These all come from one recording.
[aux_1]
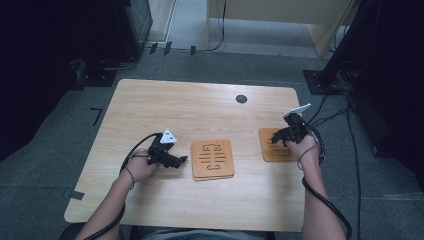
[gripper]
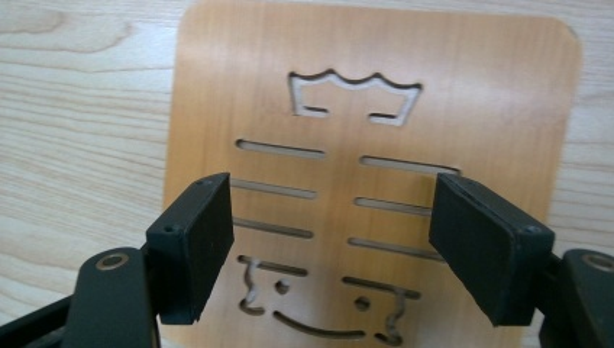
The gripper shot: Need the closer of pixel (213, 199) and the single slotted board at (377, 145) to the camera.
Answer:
I'd say pixel (213, 199).
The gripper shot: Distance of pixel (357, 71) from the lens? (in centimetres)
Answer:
Looks like 11.4 centimeters.
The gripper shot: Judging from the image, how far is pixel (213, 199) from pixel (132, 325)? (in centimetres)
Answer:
3.7 centimeters
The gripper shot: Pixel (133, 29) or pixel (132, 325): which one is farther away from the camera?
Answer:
Pixel (133, 29) is deeper.
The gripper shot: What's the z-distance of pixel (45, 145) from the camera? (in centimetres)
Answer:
About 14.2 centimeters from the camera.
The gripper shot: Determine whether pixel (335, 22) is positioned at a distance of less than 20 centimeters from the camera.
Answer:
yes
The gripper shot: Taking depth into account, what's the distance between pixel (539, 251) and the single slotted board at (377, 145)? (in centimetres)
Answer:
roughly 6.2 centimeters
